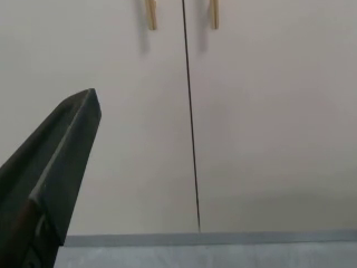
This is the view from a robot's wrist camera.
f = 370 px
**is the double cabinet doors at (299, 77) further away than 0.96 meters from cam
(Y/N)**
N

